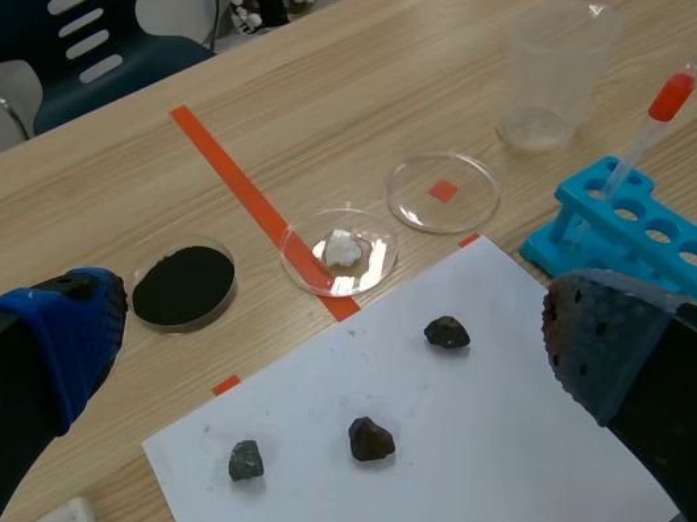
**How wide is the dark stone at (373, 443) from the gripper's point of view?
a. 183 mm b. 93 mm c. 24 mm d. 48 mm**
c.

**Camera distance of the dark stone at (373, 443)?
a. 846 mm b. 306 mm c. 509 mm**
b.

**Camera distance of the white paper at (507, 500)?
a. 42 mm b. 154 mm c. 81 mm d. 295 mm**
d.

